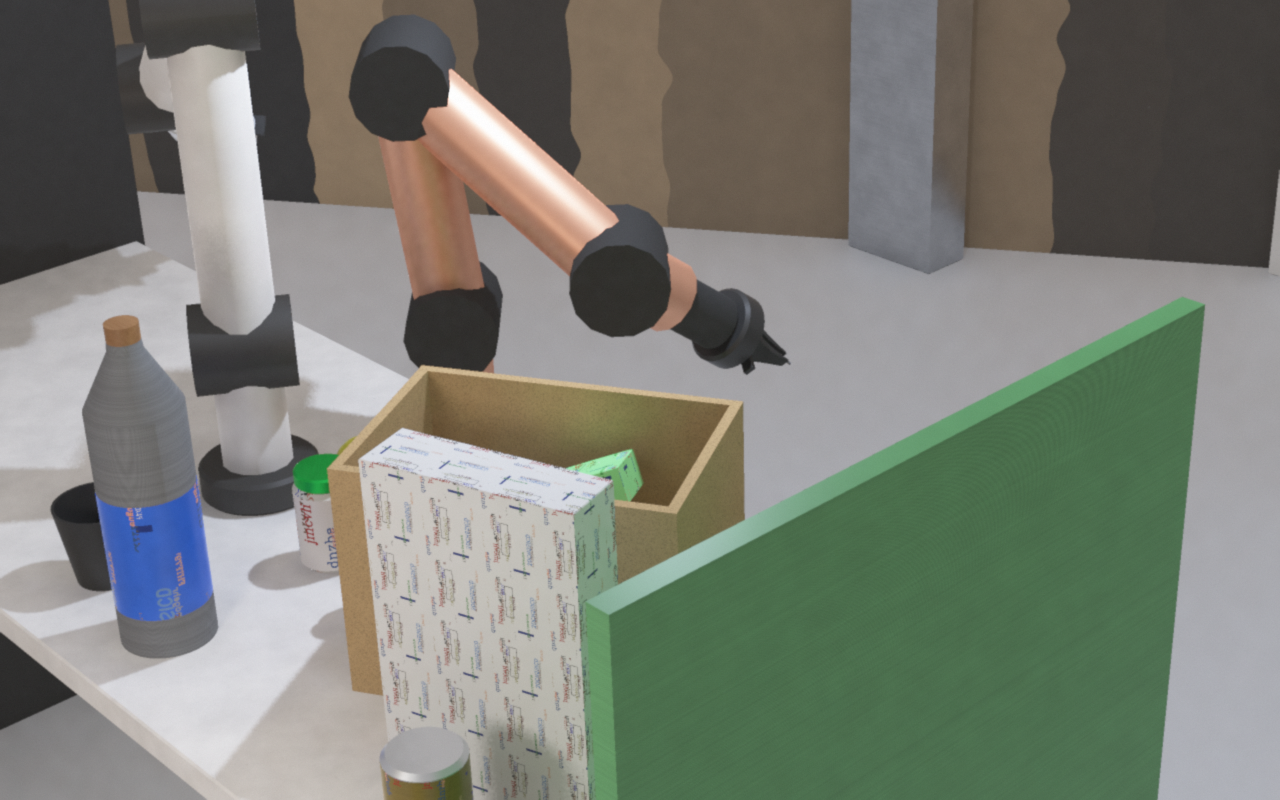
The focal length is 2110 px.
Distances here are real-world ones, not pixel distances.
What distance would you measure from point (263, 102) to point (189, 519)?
110.33 inches

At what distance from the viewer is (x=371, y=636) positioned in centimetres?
179.9

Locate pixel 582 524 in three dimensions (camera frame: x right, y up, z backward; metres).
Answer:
(-0.041, -0.089, -1.510)

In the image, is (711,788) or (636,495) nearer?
(711,788)

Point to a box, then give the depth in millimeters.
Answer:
[489, 606], 1576 millimeters

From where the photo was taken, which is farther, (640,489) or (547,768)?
(640,489)

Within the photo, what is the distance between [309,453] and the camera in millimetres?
2154

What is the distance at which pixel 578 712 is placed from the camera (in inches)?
62.00

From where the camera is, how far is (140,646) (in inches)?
74.24

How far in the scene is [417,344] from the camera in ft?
6.90

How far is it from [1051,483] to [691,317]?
63.9 cm

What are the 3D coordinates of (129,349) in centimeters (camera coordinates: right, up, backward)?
(-43.2, 4.3, -178.4)

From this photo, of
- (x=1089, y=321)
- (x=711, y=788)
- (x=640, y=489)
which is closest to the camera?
(x=711, y=788)

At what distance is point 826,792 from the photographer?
140.1cm

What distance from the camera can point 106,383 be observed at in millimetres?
1787

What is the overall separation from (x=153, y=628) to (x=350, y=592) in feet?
0.69

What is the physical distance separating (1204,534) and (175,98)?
6.185 feet

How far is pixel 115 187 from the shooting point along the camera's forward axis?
2.73 m
